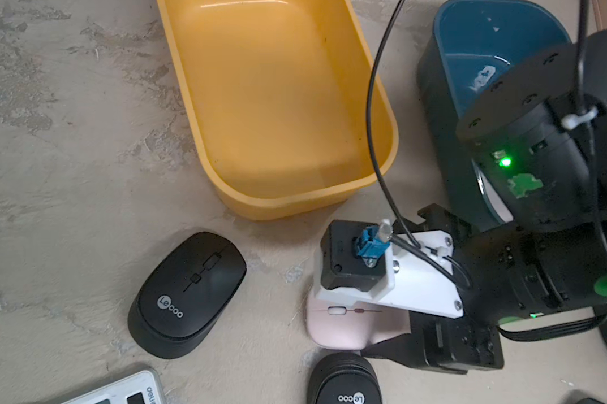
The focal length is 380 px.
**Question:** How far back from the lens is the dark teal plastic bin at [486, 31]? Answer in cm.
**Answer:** 41.3

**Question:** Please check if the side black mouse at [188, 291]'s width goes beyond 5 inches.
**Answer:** no

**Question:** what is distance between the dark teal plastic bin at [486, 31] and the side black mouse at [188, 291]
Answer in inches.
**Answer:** 15.6

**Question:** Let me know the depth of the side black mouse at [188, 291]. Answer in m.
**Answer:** 0.282

